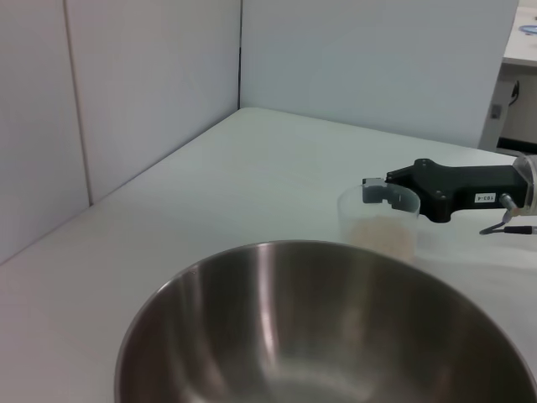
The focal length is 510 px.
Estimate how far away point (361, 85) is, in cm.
79.6
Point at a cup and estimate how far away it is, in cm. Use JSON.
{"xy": [379, 225], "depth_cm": 46.7}
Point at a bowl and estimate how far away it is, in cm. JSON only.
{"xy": [319, 337], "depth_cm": 39.0}
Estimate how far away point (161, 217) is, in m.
0.561
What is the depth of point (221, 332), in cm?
36.4
